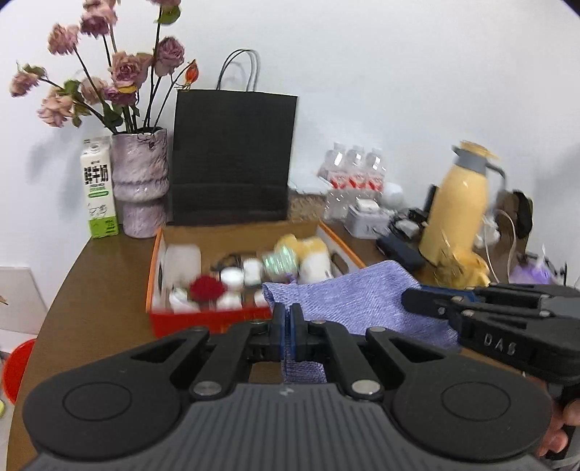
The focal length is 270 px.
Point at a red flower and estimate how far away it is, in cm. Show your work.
Location: (207, 288)
Endpoints: (196, 278), (216, 301)
Size in pixels = sqrt((216 - 196)^2 + (301 - 278)^2) = 30 px
True size ≈ 4.8 cm
Depth = focal length * true size / size in pixels = 270 * 4.8 / 30 = 43.2 cm
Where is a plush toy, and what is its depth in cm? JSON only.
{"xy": [307, 257], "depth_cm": 48.5}
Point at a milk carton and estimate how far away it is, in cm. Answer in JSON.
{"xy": [98, 188], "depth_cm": 48.8}
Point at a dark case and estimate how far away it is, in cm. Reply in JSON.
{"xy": [399, 249], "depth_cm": 60.0}
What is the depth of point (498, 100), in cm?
73.6
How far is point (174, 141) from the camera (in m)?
0.488
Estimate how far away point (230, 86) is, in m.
0.552
